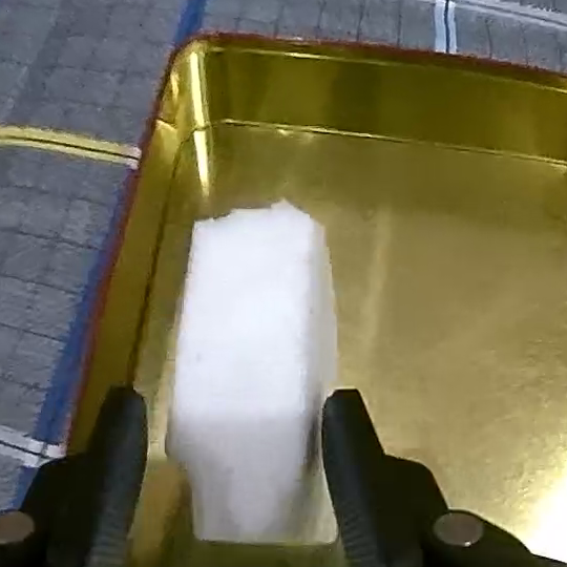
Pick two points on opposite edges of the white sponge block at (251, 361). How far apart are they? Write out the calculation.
Real span ≈ 7.3 cm
Edges: (249, 543), (253, 207)
Span in pixels = √((253 - 249)² + (543 - 207)²) = 336 px
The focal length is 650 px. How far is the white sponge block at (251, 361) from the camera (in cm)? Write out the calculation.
Distance from the camera = focal length × real span / span in pixels = 650 × 7.3 / 336 = 14.1 cm
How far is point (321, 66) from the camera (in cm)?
19.5
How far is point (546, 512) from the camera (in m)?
0.16
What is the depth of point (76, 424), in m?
0.14
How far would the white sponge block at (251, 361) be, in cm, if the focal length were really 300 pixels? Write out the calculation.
Distance from the camera = focal length × real span / span in pixels = 300 × 7.3 / 336 = 6.5 cm
